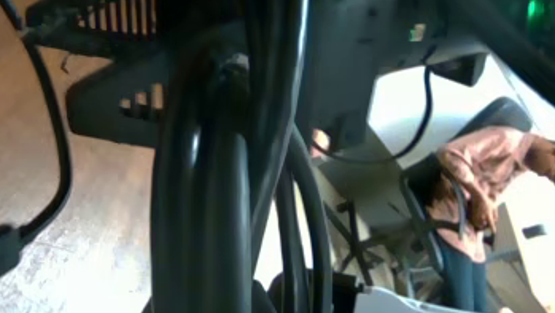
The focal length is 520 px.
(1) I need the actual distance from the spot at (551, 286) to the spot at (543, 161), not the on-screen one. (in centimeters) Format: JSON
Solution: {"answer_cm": 83.0}
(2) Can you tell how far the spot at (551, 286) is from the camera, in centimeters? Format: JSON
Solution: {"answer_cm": 273.0}
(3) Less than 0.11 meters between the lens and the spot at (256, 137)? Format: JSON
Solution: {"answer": true}
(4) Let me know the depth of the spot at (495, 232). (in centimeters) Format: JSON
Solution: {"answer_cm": 278.3}
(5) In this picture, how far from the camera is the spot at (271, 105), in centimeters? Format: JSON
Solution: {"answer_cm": 7.9}
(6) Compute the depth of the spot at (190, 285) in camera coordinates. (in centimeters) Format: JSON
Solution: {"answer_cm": 7.1}
